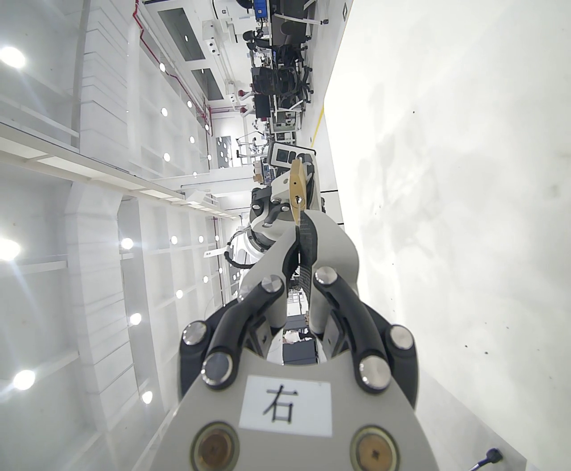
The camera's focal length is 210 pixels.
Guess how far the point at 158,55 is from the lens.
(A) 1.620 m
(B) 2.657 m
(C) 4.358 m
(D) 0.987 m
(C)
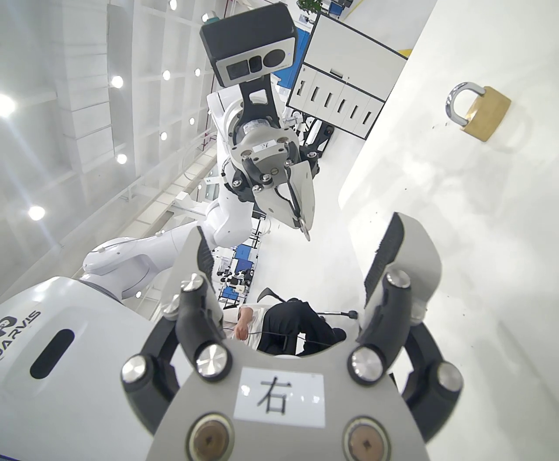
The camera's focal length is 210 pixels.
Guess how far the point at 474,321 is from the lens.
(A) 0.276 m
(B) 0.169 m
(B)
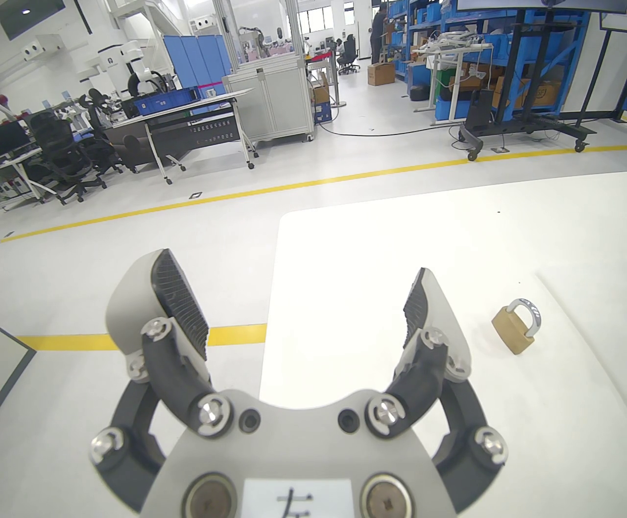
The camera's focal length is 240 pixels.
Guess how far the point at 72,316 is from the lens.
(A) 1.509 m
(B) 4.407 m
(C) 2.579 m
(A)
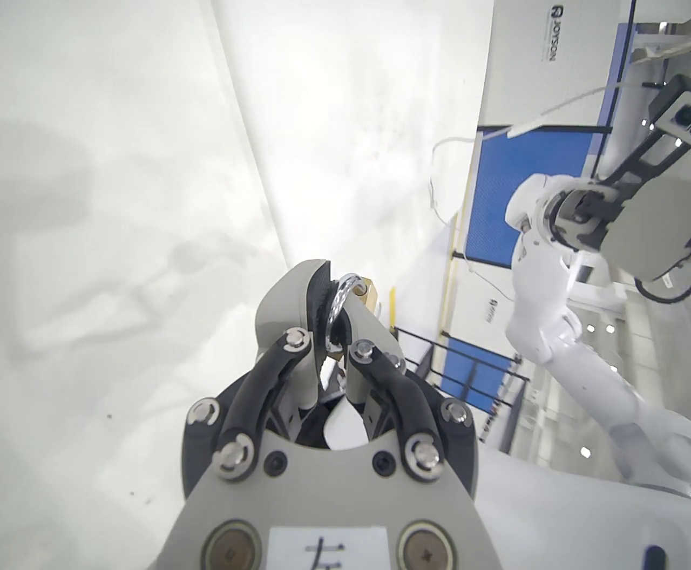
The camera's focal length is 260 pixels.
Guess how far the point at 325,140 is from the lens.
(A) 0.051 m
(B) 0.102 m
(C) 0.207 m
(C)
